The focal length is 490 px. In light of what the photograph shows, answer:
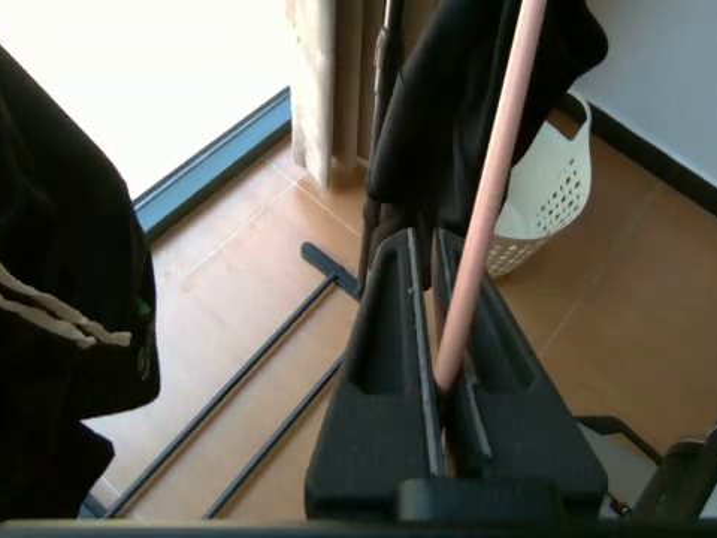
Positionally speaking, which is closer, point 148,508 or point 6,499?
point 6,499

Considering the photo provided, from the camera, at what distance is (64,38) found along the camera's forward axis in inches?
41.32

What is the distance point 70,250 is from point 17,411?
13.4 centimetres

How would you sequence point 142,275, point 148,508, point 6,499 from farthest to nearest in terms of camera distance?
point 148,508 → point 142,275 → point 6,499

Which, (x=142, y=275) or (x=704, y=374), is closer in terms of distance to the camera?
(x=142, y=275)

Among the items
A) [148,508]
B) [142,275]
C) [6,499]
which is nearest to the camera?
[6,499]

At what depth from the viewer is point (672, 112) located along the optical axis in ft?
4.251

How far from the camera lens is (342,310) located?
1219 millimetres

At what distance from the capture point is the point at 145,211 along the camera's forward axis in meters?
1.287

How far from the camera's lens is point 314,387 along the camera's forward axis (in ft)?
3.704

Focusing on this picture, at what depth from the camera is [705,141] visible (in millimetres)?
1283

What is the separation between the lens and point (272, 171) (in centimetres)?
139.5

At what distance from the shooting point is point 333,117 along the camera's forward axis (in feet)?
3.786

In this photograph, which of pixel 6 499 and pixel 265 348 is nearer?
pixel 6 499

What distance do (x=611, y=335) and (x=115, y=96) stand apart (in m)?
1.377

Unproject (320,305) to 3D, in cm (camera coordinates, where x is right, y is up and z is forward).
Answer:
(-9.4, -9.1, 122.4)

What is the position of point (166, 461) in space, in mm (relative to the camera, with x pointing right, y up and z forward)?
(-411, -413, 1067)

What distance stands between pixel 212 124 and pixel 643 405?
135.3 centimetres

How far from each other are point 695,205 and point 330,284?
1112mm

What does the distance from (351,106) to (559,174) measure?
0.518m

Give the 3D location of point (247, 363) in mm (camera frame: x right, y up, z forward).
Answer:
(-257, -221, 1149)

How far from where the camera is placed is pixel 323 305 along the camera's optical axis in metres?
1.224

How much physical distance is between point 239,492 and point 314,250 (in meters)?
0.589
